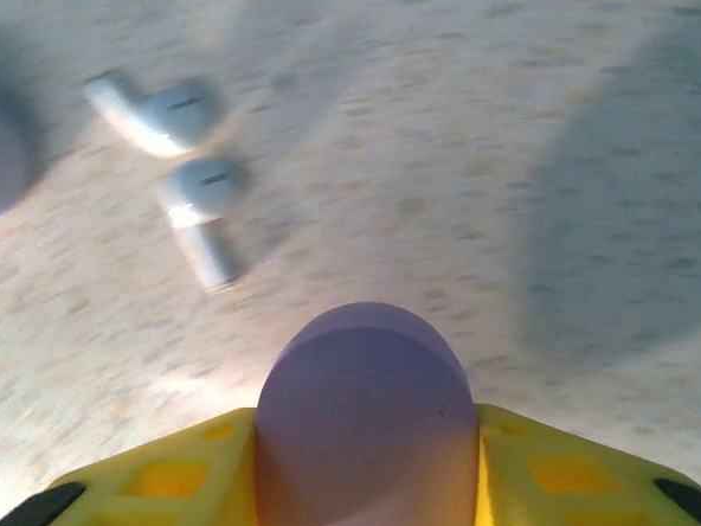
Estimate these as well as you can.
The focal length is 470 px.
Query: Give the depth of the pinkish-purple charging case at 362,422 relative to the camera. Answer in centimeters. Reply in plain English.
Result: From where the picture was taken, the pinkish-purple charging case at 362,422 is about 7.7 cm away.
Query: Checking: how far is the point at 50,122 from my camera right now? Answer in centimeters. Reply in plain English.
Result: The camera sees the point at 50,122 at a depth of 12.6 cm.
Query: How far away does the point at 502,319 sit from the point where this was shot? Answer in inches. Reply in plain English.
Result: The depth of the point at 502,319 is 4.3 in.
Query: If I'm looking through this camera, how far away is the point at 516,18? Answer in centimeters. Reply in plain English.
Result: The point at 516,18 is at a depth of 9.8 cm.
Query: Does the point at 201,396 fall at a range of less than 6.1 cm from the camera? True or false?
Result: False.
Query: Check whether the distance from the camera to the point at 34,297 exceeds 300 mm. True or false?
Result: False.
